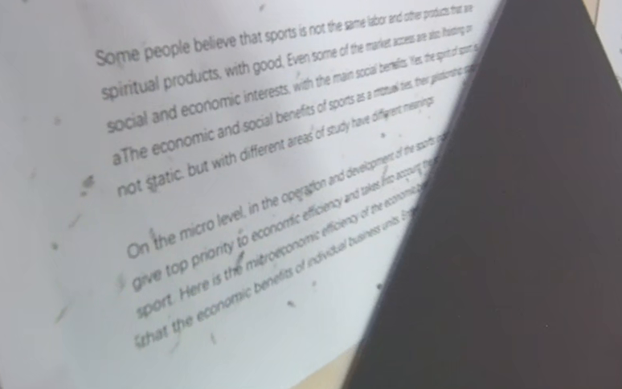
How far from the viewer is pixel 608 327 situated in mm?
307

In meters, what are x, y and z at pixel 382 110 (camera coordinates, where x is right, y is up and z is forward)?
(0.020, 0.024, 0.163)

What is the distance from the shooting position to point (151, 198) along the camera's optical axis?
0.370ft

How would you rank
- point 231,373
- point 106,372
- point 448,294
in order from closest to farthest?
point 106,372 < point 231,373 < point 448,294

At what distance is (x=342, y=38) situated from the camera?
0.147 m

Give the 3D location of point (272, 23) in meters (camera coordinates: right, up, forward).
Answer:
(-0.010, 0.039, 0.130)

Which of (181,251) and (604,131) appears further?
(604,131)

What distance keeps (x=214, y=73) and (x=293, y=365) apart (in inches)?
3.00

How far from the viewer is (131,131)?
4.21 inches

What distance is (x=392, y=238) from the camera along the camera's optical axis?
17.3 centimetres

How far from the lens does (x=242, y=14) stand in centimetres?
12.3

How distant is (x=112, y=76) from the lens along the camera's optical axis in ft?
0.337

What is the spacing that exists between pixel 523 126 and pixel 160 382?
0.164 meters

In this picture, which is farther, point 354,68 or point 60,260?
point 354,68

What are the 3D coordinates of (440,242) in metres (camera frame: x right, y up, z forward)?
(0.041, -0.014, 0.190)

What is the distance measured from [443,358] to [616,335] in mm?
163

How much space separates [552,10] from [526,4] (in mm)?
21

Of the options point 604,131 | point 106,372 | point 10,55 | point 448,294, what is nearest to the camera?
point 10,55

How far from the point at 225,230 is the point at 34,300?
45 millimetres

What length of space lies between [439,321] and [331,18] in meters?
0.105

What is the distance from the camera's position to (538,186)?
0.234 meters

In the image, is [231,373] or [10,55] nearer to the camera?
[10,55]

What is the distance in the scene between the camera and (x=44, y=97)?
94 mm
